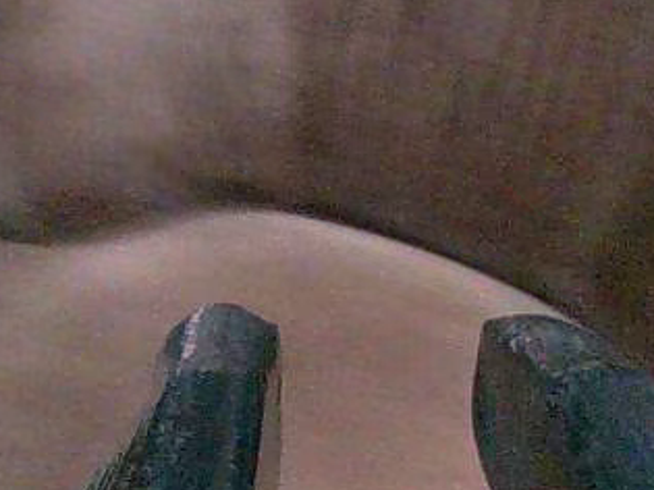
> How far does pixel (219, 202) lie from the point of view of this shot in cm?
approximately 86.5 cm
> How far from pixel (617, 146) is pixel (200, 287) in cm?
approximately 38.8 cm
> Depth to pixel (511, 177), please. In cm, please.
approximately 79.2 cm
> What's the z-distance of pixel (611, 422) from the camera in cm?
approximately 7.0 cm
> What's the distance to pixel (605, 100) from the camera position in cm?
approximately 74.1 cm
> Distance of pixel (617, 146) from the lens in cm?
approximately 74.0 cm
